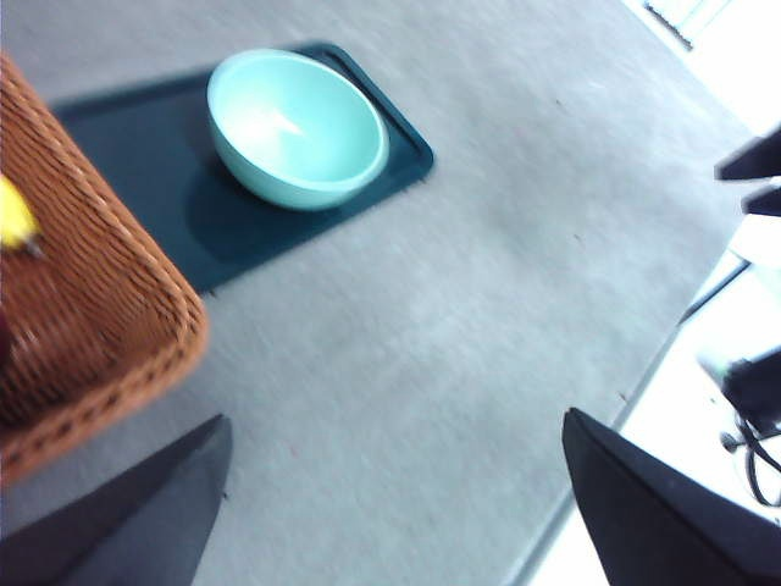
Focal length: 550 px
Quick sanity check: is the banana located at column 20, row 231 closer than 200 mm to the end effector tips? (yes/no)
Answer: no
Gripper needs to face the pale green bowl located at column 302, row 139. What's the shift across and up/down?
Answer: You point straight at the pale green bowl located at column 302, row 139 after moving 78 mm to the left and 32 mm up.
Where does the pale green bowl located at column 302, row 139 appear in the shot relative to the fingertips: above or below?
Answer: The pale green bowl located at column 302, row 139 appears above the fingertips in the shot.
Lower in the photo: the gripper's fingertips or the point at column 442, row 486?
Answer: In the photo, the point at column 442, row 486 appears lower than the gripper's fingertips.
